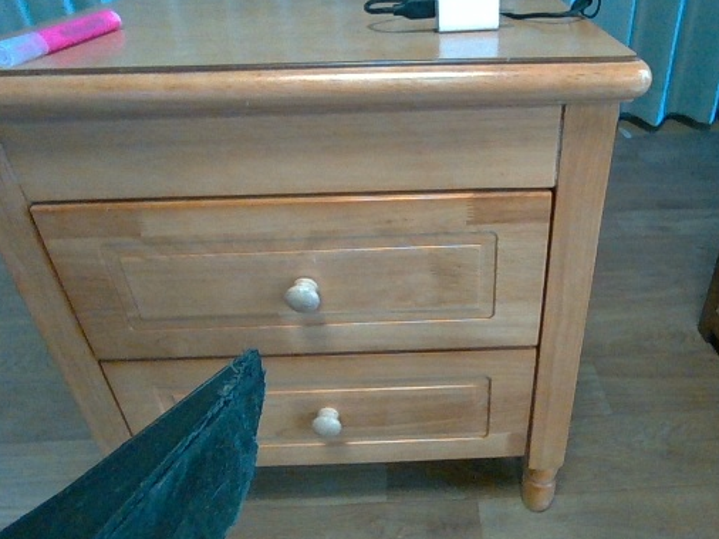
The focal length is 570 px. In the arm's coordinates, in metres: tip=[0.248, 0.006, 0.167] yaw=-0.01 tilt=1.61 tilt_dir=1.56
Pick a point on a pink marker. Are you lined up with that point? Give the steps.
Pink marker: at (14, 51)
Going straight down, the gripper lands: below the picture
Gap right in the picture: about -0.273 m
Gap up in the picture: about 0.285 m
Picture right, in the arm's axes = (cos(yaw), sin(yaw)) = (cos(-0.01), sin(-0.01)) = (1.000, -0.010)
Picture up, in the arm's axes = (-sin(yaw), cos(yaw)) = (0.010, 1.000)
Move = gap right * picture right + gap up * picture up = -0.273 * (1.000, -0.010) + 0.285 * (0.010, 1.000) = (-0.270, 0.288) m
Target = tip + move = (0.248, 0.006) + (-0.270, 0.288) = (-0.022, 0.294) m
Distance to move = sqrt((-0.270)^2 + 0.288^2) = 0.395 m
Lined up (within 0.02 m)? 0.395 >= 0.02, so no
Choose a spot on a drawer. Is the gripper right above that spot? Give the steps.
Drawer: at (405, 272)
Going straight down, the gripper lands: below the picture
Gap right in the picture: about -0.039 m
Gap up in the picture: about 0.289 m
Picture right, in the arm's axes = (cos(yaw), sin(yaw)) = (cos(-0.01), sin(-0.01)) = (1.000, -0.010)
Picture up, in the arm's axes = (-sin(yaw), cos(yaw)) = (0.010, 1.000)
Move = gap right * picture right + gap up * picture up = -0.039 * (1.000, -0.010) + 0.289 * (0.010, 1.000) = (-0.036, 0.289) m
Target = tip + move = (0.248, 0.006) + (-0.036, 0.289) = (0.212, 0.295) m
Distance to move = sqrt((-0.036)^2 + 0.289^2) = 0.291 m
Lined up (within 0.02 m)? 0.291 >= 0.02, so no
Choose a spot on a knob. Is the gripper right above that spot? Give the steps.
Knob: at (301, 297)
Going straight down, the gripper lands: below the picture
Gap right in the picture: about -0.113 m
Gap up in the picture: about 0.264 m
Picture right, in the arm's axes = (cos(yaw), sin(yaw)) = (cos(-0.01), sin(-0.01)) = (1.000, -0.010)
Picture up, in the arm's axes = (-sin(yaw), cos(yaw)) = (0.010, 1.000)
Move = gap right * picture right + gap up * picture up = -0.113 * (1.000, -0.010) + 0.264 * (0.010, 1.000) = (-0.110, 0.265) m
Target = tip + move = (0.248, 0.006) + (-0.110, 0.265) = (0.138, 0.271) m
Distance to move = sqrt((-0.110)^2 + 0.265^2) = 0.287 m
Lined up (within 0.02 m)? 0.287 >= 0.02, so no
